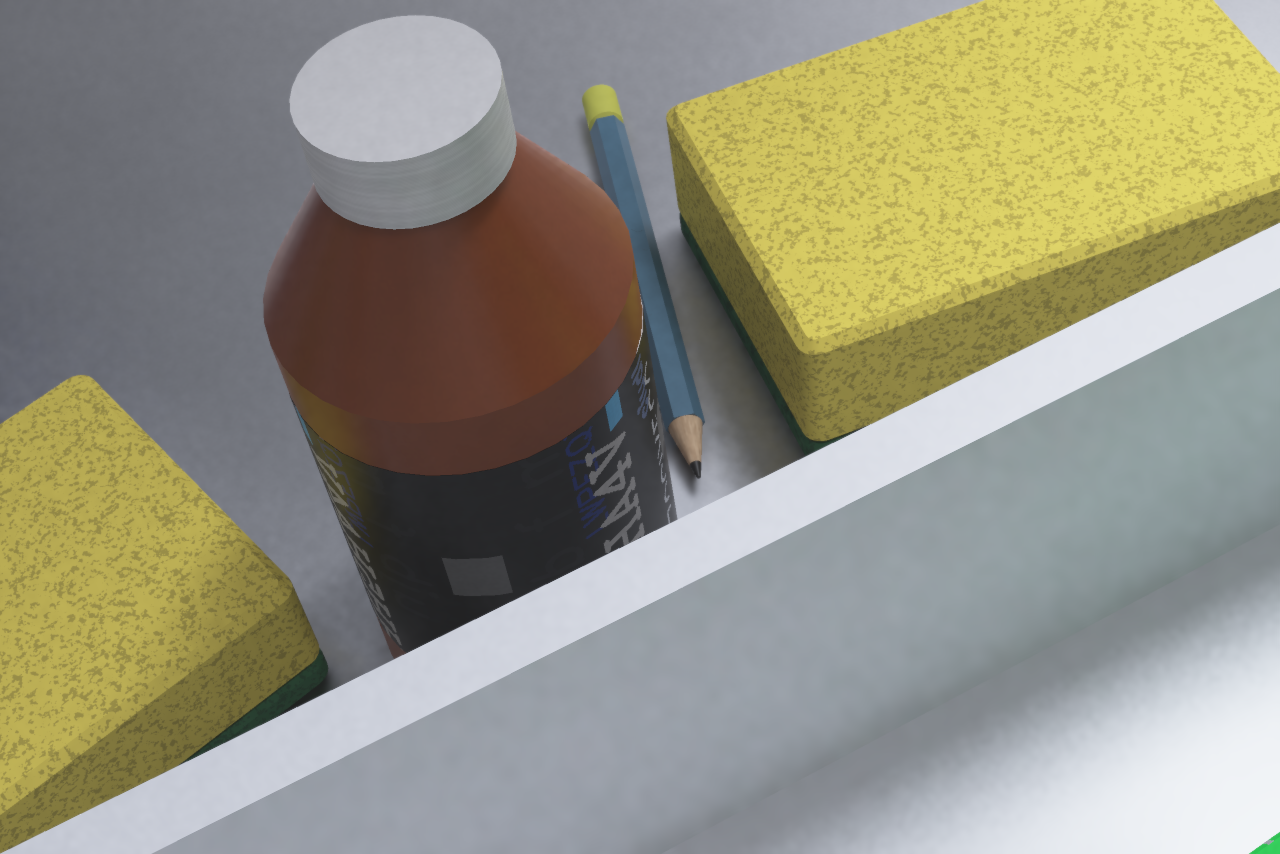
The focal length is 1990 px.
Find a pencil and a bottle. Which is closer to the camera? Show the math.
Pencil: pixel (650, 275), depth ~ 41.5 cm
Bottle: pixel (459, 334), depth ~ 28.6 cm
Compare the depths: 28.6 < 41.5
Closer: bottle
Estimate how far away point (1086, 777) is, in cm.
33.8
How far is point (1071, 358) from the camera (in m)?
0.302
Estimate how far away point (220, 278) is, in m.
0.439
